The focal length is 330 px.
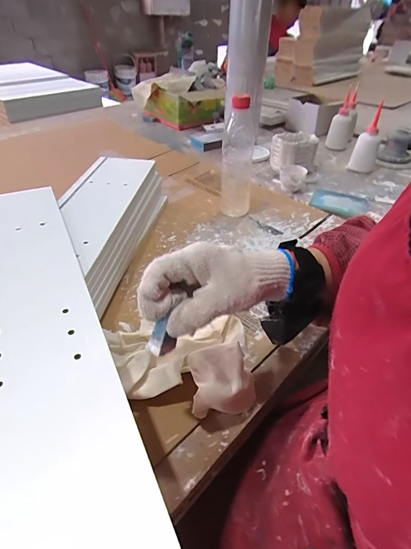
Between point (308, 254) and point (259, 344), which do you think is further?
point (259, 344)

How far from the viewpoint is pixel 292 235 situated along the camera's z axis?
64.9 centimetres

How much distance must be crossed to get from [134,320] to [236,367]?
0.599 ft

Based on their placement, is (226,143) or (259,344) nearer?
(259,344)

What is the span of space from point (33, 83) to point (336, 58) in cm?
166.8

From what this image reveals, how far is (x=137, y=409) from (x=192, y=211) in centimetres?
44.9

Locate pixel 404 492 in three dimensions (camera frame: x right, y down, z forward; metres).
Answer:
(0.075, 0.082, 0.125)

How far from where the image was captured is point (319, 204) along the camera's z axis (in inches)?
29.10

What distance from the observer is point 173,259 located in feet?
0.902

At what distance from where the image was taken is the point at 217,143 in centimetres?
101.1

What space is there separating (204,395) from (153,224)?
1.358ft

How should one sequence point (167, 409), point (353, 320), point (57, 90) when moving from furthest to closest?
point (57, 90) > point (167, 409) > point (353, 320)

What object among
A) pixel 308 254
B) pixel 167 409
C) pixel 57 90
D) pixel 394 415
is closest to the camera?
pixel 394 415

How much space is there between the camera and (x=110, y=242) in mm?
481

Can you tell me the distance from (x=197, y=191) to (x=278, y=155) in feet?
0.819

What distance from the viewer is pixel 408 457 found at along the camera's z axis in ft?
0.406

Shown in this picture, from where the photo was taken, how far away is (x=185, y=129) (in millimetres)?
1183

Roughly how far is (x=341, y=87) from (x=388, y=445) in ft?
7.480

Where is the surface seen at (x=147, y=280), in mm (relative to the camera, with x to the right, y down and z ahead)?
(-46, 5, 269)

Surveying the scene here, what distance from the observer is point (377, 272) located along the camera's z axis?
0.542 feet

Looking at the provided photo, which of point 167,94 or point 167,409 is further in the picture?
point 167,94

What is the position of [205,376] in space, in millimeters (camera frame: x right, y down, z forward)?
(0, 104, 340)

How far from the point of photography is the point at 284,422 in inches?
16.52
